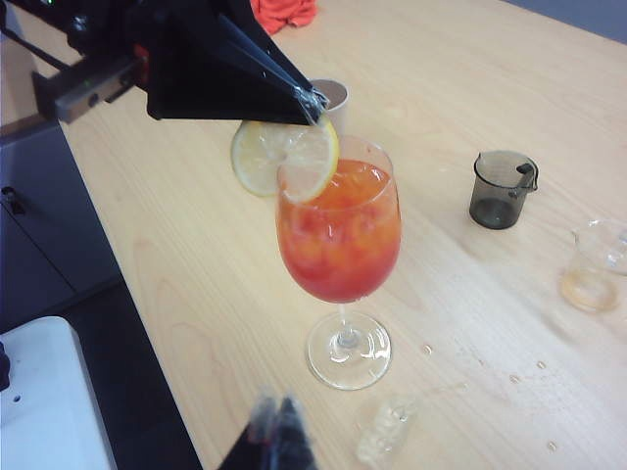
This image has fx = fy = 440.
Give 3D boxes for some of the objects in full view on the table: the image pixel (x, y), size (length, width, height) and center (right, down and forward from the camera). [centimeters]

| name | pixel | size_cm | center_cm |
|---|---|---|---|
| wine glass | [340, 245] | [7.4, 6.9, 19.5] | [2.2, 3.6, 31.2] |
| black plastic measuring cup | [504, 181] | [6.1, 5.9, 6.0] | [19.2, -4.5, 45.4] |

